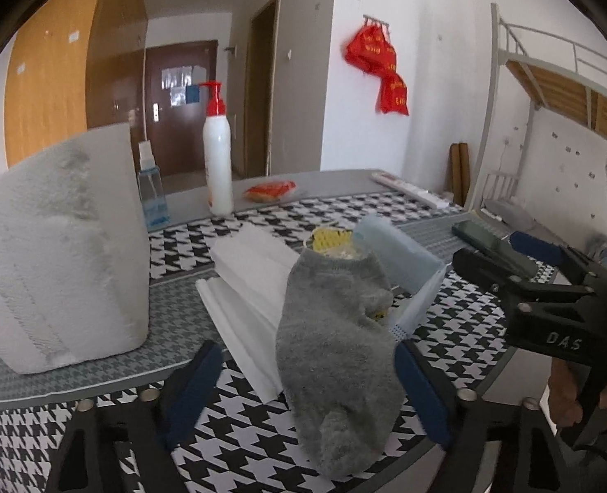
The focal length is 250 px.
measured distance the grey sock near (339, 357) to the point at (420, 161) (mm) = 2062
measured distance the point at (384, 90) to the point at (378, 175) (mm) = 1149
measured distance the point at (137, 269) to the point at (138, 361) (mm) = 78
